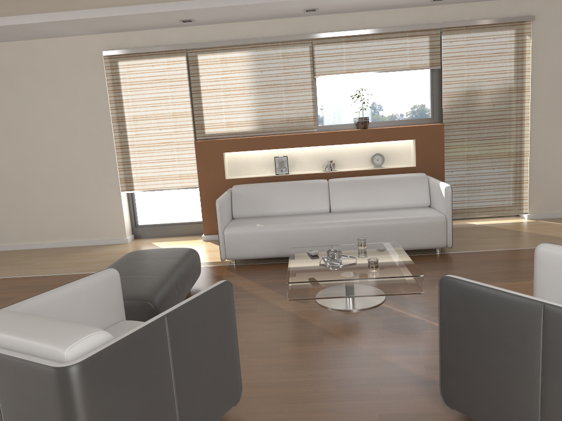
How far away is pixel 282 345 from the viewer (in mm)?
2996

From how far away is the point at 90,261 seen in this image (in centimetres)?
532

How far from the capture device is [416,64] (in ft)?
18.2

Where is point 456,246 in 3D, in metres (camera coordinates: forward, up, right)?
(4.87, -0.37, 1.75)

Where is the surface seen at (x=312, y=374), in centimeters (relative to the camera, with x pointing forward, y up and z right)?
(262, -89, 17)

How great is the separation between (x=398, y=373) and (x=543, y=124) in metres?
4.30

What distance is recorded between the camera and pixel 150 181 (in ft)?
19.5

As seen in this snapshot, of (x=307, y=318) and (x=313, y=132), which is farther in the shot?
(x=313, y=132)

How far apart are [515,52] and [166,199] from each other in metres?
4.49

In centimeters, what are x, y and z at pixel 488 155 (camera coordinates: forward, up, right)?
(569, 64, 243)

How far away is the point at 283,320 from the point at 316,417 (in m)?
1.16

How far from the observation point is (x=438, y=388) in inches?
94.8

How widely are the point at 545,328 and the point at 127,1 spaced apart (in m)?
4.50

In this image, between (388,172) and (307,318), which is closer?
(307,318)

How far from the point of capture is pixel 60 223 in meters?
6.11

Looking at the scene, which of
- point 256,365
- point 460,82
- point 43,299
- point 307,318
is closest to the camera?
point 43,299

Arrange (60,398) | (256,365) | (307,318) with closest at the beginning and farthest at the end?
(60,398)
(256,365)
(307,318)

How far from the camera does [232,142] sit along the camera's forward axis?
5721 mm

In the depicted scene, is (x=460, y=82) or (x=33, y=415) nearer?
(x=33, y=415)

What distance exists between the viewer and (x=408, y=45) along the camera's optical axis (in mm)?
5511

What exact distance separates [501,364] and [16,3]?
484cm

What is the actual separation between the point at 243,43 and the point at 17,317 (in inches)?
175

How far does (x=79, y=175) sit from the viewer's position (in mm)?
5980
